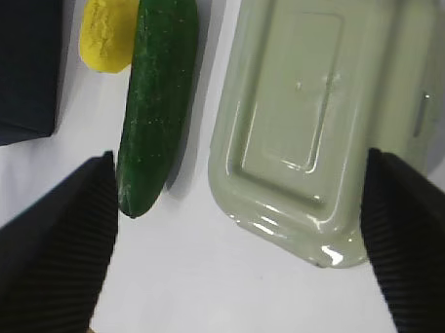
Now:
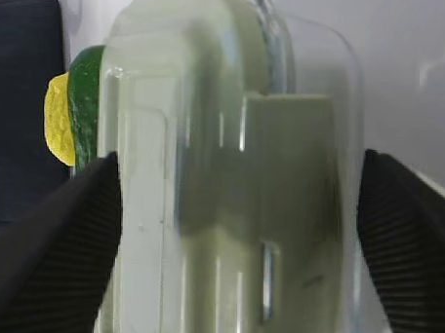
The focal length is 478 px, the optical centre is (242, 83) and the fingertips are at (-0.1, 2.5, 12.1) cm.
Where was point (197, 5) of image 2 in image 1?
out of view
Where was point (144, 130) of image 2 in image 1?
[315, 28]
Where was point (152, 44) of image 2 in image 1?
out of view
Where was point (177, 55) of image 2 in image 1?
out of view
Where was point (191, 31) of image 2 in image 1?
out of view
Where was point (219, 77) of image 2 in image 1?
out of view
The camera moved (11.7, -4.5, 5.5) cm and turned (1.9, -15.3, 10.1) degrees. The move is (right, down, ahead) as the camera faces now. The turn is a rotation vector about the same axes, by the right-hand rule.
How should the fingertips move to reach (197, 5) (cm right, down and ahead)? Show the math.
Same point in image 1: out of view, so can't triangulate
Depth by eye ≈ 12.9 cm
Right of the camera = (x - centre x) * depth / focal length = (197 - 242) * 12.9 / 478 = -1.2 cm
Down from the camera = (y - centre y) * depth / focal length = (5 - 83) * 12.9 / 478 = -2.1 cm
From the fingertips = (right, down, depth) - fingertips = (-1.2, -2.1, 12.9) - (-0.1, 2.5, 12.1) = (-1.1, -4.6, 0.8) cm
Between the fingers? no
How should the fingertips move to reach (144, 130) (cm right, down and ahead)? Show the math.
Same point in image 1: (315, 28)
Lens distortion: small
With the camera's turn undone = (315, 28) rotated by (-1.9, 15.3, -10.1) degrees = (443, 16)
Shift in x = 443 - 144 = 299 px
Pixels from centre = 443 - 242 = 201 px
Depth = (focal length * move right - pixels from centre * move ahead) / shift = (478 * 11.7 - 201 * 5.5) / 299 = (5592.6 - 1105.5) / 299 = 4487.1 / 299 = 15.0 cm
Right of the camera = (x - centre x) * depth / focal length = (144 - 242) * 15.0 / 478 = -3.1 cm
Down from the camera = (y - centre y) * depth / focal length = (130 - 83) * 15.0 / 478 = 1.5 cm
From the fingertips = (right, down, depth) - fingertips = (-3.1, 1.5, 15.0) - (-0.1, 2.5, 12.1) = (-3.0, -1.0, 2.9) cm
Between the fingers? no
